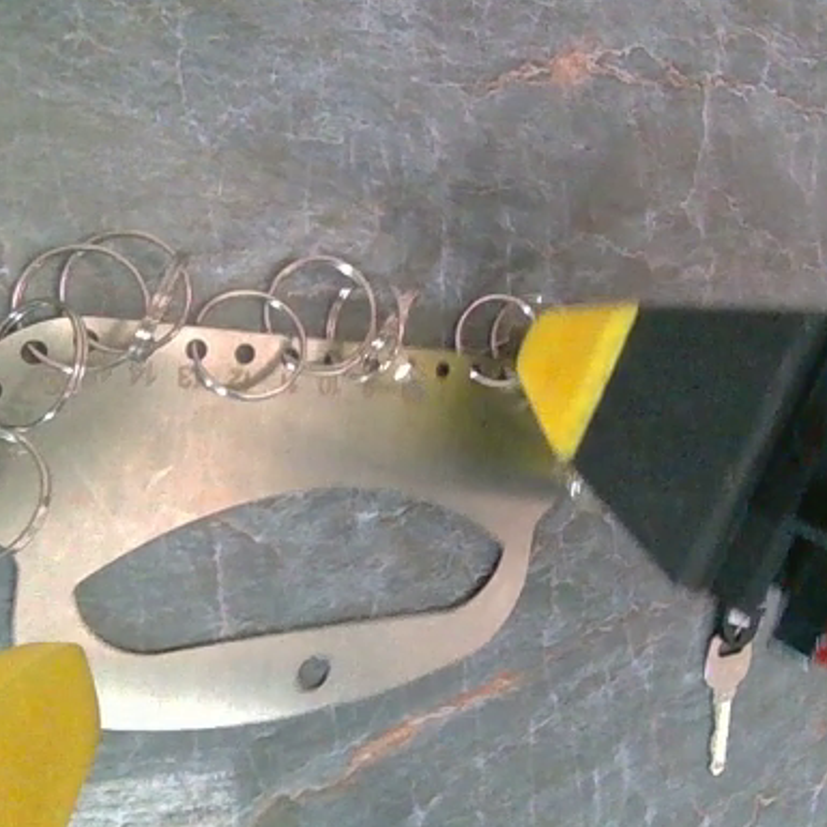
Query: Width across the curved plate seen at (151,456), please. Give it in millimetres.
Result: I'd say 74 millimetres.
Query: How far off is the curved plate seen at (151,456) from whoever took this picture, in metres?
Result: It's about 0.163 metres away.
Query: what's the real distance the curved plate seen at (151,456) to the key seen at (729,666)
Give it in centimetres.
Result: I get 21.9 centimetres.
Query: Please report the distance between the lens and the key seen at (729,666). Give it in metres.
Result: About 0.296 metres from the camera.
